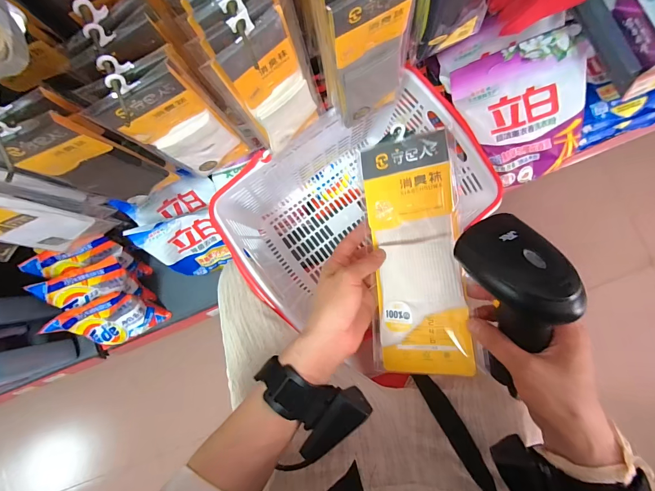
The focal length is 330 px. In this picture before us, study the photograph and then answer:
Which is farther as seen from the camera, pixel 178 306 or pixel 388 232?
pixel 178 306

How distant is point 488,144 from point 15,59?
74.6 cm

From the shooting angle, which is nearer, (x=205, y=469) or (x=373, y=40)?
(x=205, y=469)

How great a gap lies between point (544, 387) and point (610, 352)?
119.1 cm

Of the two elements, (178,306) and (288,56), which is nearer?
(288,56)

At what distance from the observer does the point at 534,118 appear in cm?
69.5

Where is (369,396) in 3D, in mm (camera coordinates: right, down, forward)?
(53, 192, 419)

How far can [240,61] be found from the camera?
0.34m

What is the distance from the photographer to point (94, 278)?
0.77 metres

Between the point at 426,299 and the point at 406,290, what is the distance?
0.02m

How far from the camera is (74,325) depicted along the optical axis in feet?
2.44

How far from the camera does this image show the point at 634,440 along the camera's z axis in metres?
1.05

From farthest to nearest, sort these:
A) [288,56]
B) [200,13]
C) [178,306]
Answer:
[178,306] → [288,56] → [200,13]

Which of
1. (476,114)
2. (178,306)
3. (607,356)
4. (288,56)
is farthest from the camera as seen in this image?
(607,356)

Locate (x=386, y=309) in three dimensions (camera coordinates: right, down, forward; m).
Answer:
(0.060, 0.065, 0.334)

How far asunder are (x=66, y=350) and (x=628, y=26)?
1.41 m

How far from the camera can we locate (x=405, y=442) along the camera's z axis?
369 mm

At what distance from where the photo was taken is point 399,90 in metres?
0.61

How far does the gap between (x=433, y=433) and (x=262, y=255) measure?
434 millimetres

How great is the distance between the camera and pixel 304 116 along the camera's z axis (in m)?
0.49

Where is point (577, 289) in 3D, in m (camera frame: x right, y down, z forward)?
(0.171, 0.030, 0.226)

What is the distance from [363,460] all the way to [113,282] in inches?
27.60

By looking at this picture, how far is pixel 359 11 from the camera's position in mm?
323
